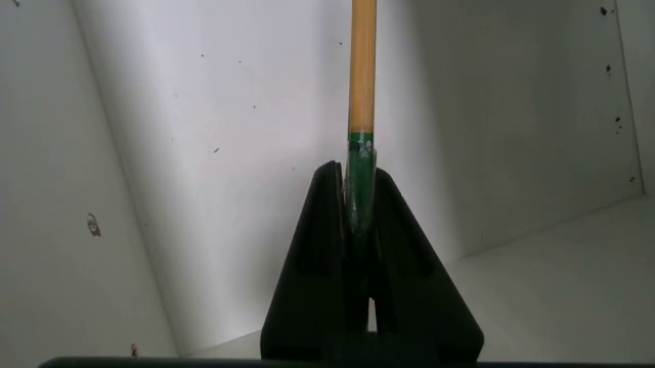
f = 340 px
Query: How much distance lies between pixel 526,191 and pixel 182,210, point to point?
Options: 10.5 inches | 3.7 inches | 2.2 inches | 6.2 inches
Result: 10.5 inches
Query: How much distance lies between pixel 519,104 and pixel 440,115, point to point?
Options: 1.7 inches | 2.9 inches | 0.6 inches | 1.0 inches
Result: 2.9 inches
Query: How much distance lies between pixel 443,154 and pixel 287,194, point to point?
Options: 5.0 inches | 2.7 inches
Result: 5.0 inches
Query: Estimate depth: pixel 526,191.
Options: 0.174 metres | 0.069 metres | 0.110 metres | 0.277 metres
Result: 0.277 metres
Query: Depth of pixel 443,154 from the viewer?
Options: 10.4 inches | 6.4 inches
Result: 10.4 inches
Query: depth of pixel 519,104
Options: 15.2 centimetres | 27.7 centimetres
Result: 27.7 centimetres
